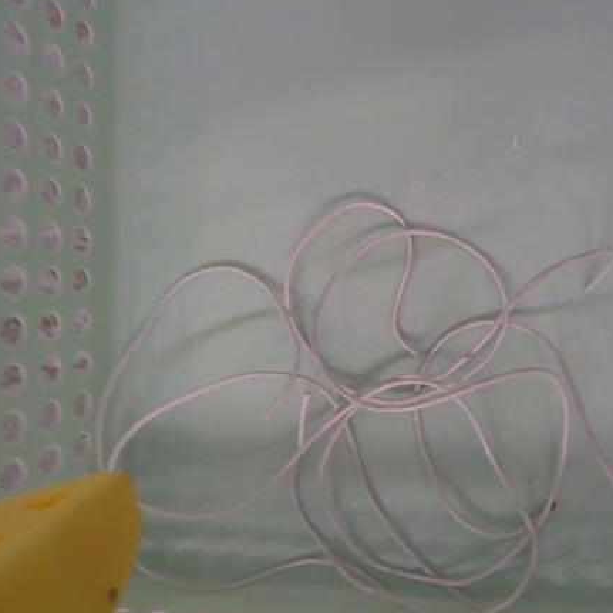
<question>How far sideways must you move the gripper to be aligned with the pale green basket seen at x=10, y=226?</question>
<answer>0.113 meters left</answer>
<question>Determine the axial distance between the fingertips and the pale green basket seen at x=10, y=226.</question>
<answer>0.088 meters</answer>
